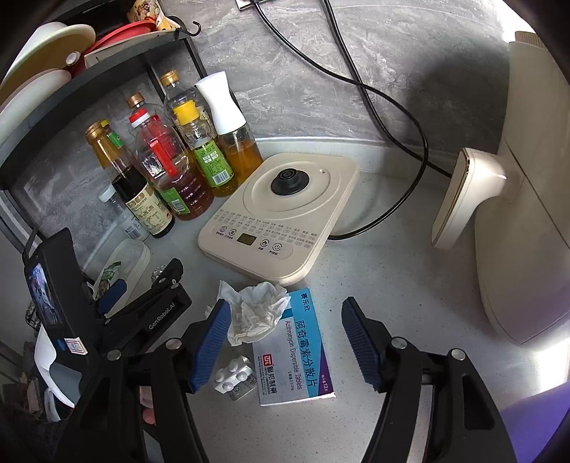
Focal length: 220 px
Input: Straight-line distance, point 299,92 to point 330,389? Report lengths in centimeters.
Output: 37.3cm
Input: checking depth order, point 283,225 or point 330,389 nearer the camera?
Output: point 330,389
Input: From the camera, how far is point 219,233? Report lengths in centimeters.
Output: 28.5cm
